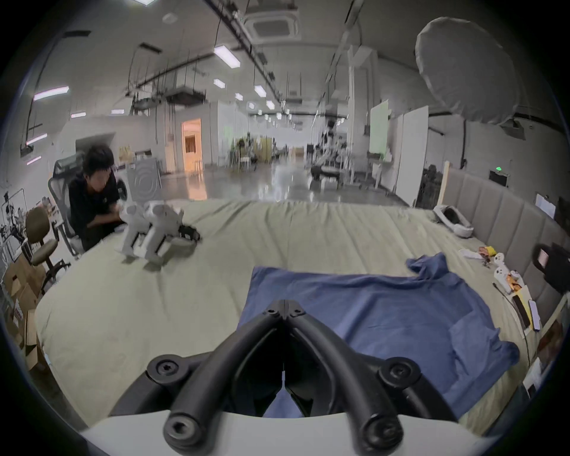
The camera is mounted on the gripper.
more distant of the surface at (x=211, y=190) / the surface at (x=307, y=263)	surface at (x=211, y=190)
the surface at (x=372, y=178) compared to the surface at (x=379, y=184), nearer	surface at (x=379, y=184)
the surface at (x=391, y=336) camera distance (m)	0.2
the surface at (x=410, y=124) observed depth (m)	2.1
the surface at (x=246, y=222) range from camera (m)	0.7
